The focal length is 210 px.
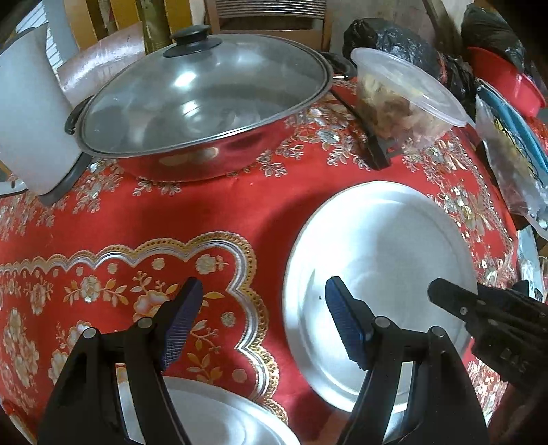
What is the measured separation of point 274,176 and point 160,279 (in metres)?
0.139

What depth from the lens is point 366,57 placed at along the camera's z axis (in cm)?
17.2

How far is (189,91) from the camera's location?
232 millimetres

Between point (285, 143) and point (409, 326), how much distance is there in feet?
0.714

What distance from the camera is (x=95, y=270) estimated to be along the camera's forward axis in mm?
155

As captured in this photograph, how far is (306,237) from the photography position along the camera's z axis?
0.115 m

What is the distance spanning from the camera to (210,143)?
0.113 metres

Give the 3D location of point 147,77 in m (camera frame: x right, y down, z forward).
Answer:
(-0.156, -0.197, 0.201)

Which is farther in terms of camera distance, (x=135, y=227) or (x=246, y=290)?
(x=135, y=227)

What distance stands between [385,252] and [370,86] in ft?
0.603

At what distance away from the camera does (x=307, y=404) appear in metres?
0.114

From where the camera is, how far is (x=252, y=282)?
15.7 centimetres

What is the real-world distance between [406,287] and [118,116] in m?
0.348

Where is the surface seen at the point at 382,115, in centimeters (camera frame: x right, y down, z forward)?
(13.7, -12.6, 19.2)

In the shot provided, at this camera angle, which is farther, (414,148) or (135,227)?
(414,148)

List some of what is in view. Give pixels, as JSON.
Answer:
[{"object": "black knob", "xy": [191, 37]}, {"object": "white plastic jug", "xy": [31, 116]}]

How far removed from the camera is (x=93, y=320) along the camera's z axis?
135 mm
